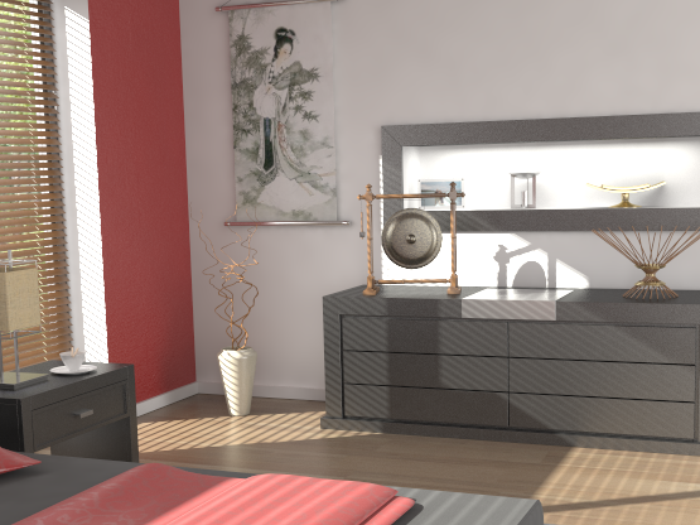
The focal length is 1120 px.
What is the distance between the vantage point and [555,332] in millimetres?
4641

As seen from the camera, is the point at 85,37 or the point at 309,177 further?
the point at 309,177

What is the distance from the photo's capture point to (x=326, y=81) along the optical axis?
5.51 m

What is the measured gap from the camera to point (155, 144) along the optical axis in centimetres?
560

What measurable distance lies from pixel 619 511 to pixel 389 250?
177 cm

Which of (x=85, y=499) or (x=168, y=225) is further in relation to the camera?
(x=168, y=225)

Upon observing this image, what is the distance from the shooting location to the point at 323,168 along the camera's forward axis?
5.56m

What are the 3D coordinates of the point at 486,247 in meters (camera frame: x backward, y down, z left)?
(-5.30, -0.07, -0.64)

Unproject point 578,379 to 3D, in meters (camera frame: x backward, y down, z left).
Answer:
(-4.62, 0.48, -0.94)

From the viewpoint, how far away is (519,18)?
5.15 m

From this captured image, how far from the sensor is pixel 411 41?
5.35m

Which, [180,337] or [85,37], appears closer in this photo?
[85,37]

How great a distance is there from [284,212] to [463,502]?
298 centimetres

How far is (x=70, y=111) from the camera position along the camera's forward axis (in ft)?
17.0

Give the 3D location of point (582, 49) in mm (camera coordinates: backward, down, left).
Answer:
(-5056, -943, -1032)

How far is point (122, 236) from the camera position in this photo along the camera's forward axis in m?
5.33

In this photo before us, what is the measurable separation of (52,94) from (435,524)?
3.22 metres

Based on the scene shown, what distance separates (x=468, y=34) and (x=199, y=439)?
223 cm

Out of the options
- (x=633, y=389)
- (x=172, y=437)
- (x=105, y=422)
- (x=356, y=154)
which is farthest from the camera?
(x=356, y=154)

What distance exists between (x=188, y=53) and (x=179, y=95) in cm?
22

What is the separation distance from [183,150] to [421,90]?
1.33 m

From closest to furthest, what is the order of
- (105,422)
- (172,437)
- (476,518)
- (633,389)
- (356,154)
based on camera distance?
1. (476,518)
2. (105,422)
3. (633,389)
4. (172,437)
5. (356,154)

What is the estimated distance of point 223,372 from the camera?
210 inches
